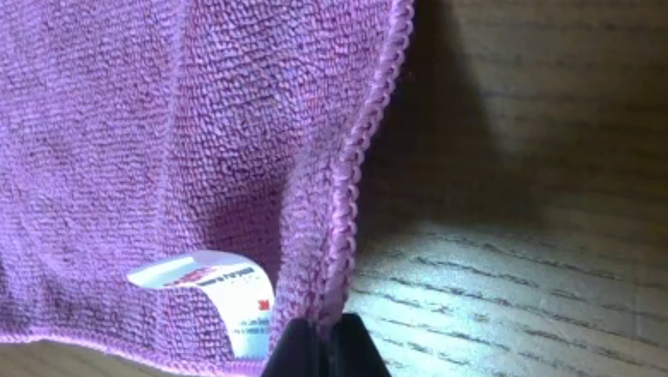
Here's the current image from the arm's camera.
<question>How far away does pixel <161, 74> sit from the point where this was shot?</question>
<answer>130 millimetres.</answer>
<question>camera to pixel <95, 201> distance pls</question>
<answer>152 millimetres.</answer>
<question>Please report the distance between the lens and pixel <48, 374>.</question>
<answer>201 millimetres.</answer>
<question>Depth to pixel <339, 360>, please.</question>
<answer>77 millimetres.</answer>
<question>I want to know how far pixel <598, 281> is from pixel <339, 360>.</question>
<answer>53 millimetres.</answer>
